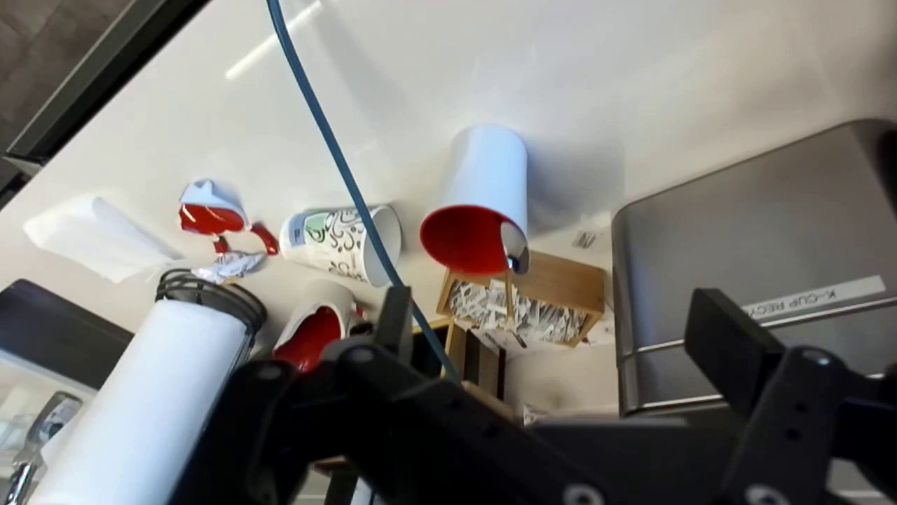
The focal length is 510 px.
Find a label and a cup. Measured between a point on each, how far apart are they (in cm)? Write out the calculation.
Label: pixel (836, 293), depth ≈ 33.9 cm
Cup: pixel (481, 200), depth ≈ 39.0 cm
Offset across the image ≈ 24.0 cm
Depth offset = 39.0 - 33.9 = 5.1 cm
Straight-line distance = √(offset across the image² + depth offset²) = √(24.0² + 5.1²) = 24.5 cm
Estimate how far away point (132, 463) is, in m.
0.639
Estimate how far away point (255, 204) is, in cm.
61.5
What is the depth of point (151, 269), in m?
0.783
